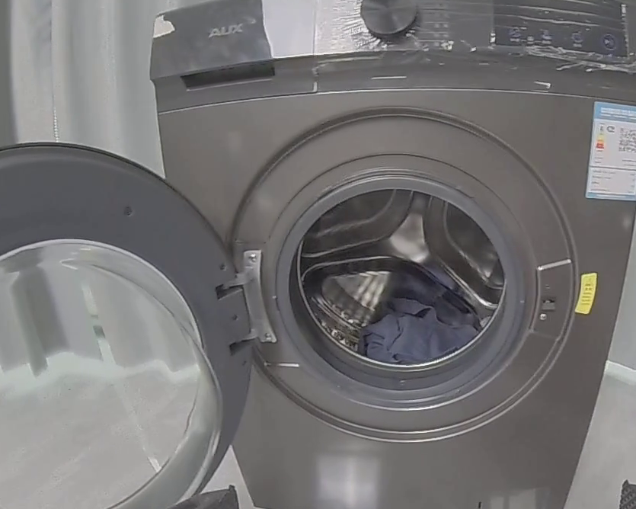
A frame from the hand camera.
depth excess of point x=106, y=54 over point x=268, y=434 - 393mm.
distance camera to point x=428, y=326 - 669mm.
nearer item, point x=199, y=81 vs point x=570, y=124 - Point x=570, y=124.
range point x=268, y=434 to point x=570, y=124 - 614mm.
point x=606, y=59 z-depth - 319mm.
